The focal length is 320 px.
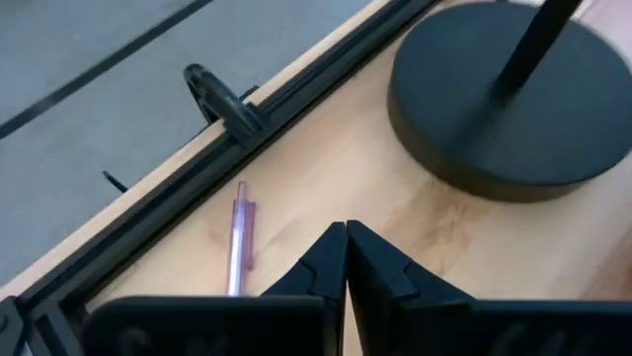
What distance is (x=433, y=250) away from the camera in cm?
18.5

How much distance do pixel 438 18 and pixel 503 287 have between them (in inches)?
7.26

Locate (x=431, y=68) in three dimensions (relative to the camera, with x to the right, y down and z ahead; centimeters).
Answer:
(7.4, -7.3, 20.8)

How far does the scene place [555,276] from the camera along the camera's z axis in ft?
0.57

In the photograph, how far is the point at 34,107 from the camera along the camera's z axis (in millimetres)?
1438

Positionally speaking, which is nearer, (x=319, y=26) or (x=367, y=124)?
(x=367, y=124)

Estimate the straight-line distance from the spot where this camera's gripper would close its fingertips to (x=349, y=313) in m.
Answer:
0.08

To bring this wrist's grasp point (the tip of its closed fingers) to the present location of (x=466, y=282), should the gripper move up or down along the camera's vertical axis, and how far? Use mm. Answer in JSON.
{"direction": "down", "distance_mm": 37}

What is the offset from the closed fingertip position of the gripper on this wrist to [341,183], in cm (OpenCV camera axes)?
(0.5, -1.7, 9.7)

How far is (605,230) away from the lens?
18.3cm

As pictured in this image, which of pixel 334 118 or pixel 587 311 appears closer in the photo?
pixel 587 311

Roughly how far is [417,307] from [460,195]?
0.539 feet

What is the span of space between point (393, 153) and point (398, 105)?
3.2cm

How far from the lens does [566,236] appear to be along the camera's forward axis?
18.3 cm

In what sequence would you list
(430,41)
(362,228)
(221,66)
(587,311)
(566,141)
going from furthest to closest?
(221,66) > (430,41) > (566,141) > (362,228) > (587,311)

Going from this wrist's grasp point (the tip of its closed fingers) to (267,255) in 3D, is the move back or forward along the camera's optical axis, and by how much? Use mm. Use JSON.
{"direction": "forward", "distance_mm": 80}

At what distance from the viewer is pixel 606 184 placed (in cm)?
19.5

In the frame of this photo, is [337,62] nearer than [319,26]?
Yes

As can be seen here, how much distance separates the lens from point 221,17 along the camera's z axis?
157.1 cm

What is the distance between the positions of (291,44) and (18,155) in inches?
49.62

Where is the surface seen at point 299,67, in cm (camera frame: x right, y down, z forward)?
(-1.4, -8.4, 23.7)

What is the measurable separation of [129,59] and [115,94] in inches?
8.05

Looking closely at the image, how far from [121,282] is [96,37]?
191.8 centimetres

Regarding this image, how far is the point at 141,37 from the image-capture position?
157.9 cm

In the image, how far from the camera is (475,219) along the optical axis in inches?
7.53

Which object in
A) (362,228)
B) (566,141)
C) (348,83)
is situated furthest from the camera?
(348,83)

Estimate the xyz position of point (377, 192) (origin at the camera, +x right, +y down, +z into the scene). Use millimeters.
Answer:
(38, 7, 203)
